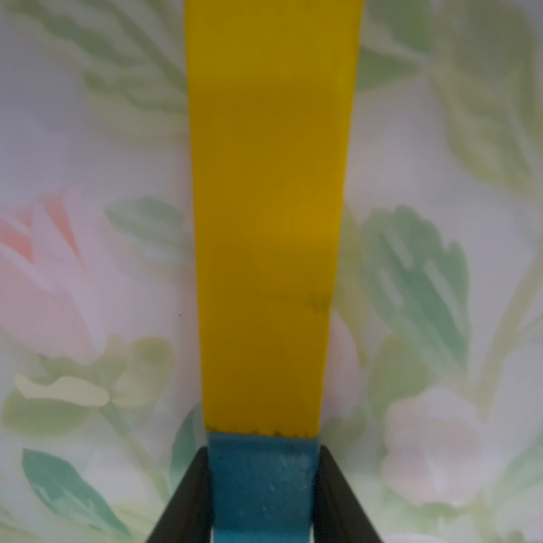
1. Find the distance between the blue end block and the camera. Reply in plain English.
In this image, the depth of the blue end block is roughly 3.1 inches.
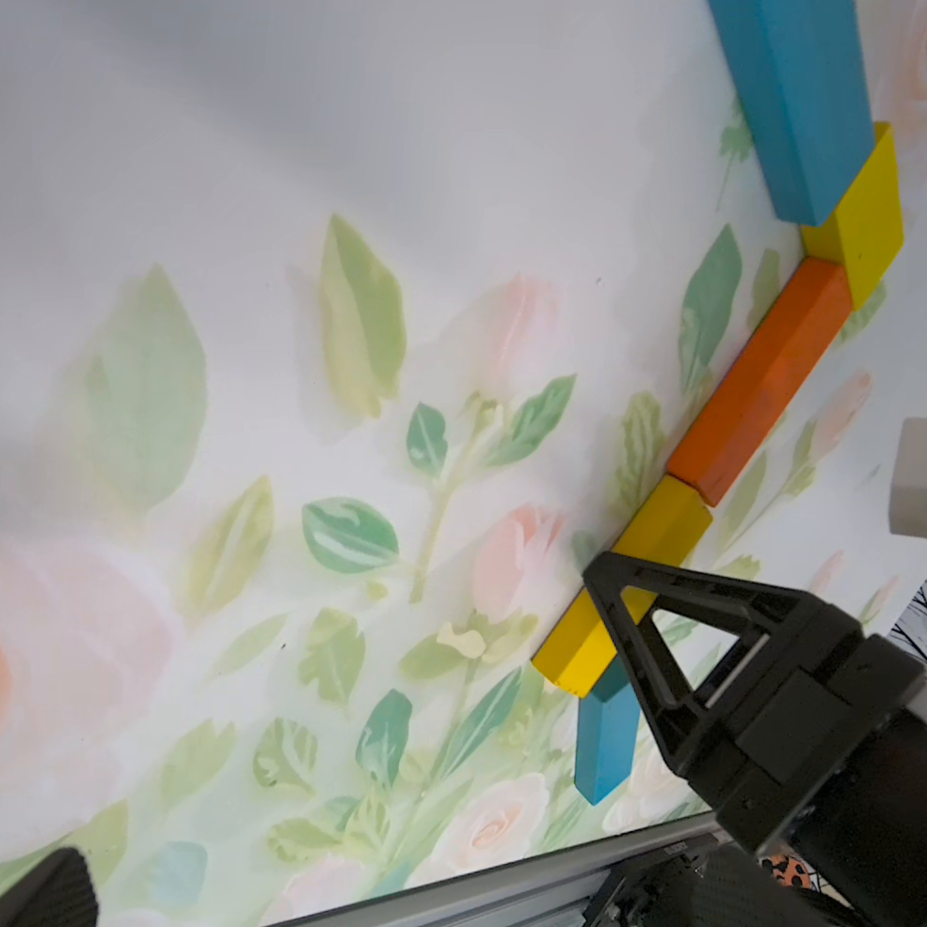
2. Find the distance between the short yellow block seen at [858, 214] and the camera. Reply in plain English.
In this image, the depth of the short yellow block seen at [858, 214] is roughly 8.4 inches.
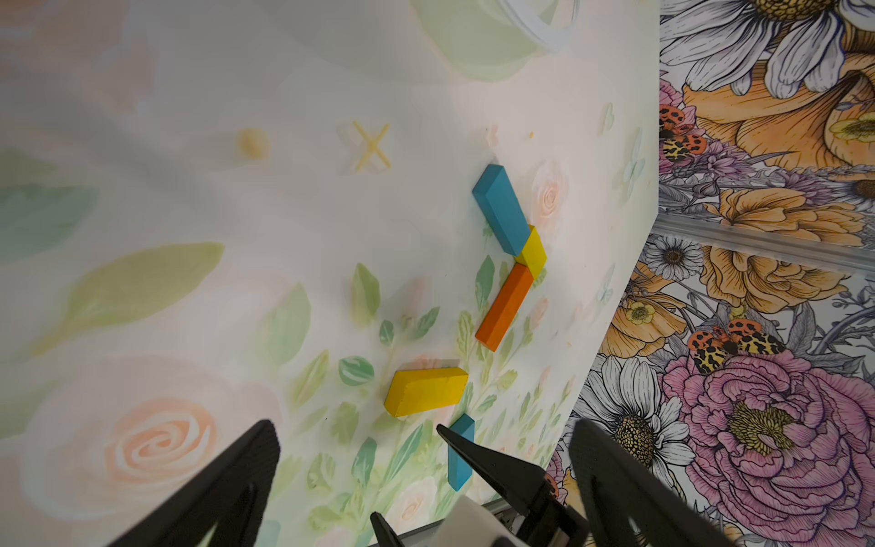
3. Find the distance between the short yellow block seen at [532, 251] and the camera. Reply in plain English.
In this image, the depth of the short yellow block seen at [532, 251] is roughly 12.6 inches.
